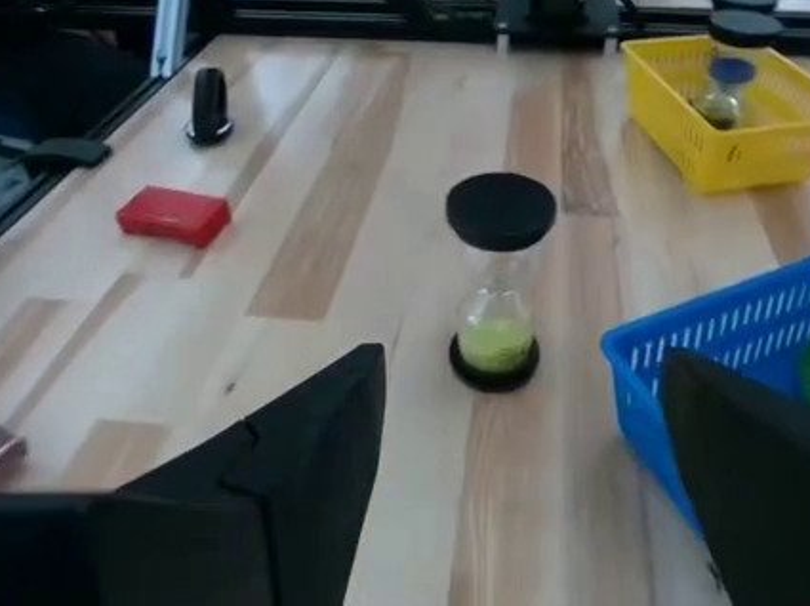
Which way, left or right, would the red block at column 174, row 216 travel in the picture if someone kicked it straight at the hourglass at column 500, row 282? right
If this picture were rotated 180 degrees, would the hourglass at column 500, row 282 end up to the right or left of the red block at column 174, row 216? left
